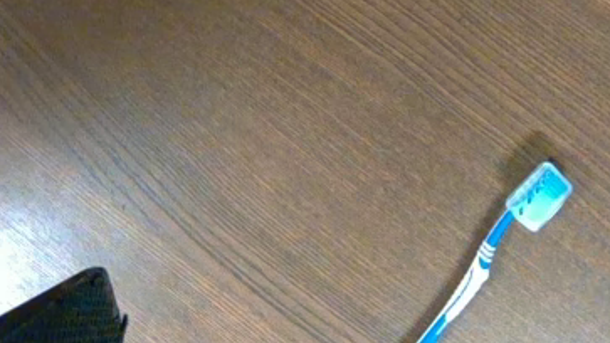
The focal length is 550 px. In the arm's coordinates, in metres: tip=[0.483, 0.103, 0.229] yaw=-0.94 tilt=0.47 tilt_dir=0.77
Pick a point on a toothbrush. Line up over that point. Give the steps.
Toothbrush: pixel (535, 202)
Where the gripper would land: (411, 162)
Error right in the image ≈ 0.073 m
Error up in the image ≈ -0.021 m
Image right, in the arm's axes = (cos(yaw), sin(yaw)) = (cos(-0.94), sin(-0.94)) = (0.590, -0.808)
Image up, in the arm's axes = (-sin(yaw), cos(yaw)) = (0.808, 0.590)
Move = error right × image right + error up × image up = 0.073 × (0.590, -0.808) + (-0.021) × (0.808, 0.590) = (0.026, -0.071) m
Target = tip + move = (0.483, 0.103) + (0.026, -0.071) = (0.509, 0.032) m
Distance to move = √(0.026² + (-0.071)²) = 0.076 m
Lined up before moving (within 0.02 m)? 0.076 ≥ 0.02, so no
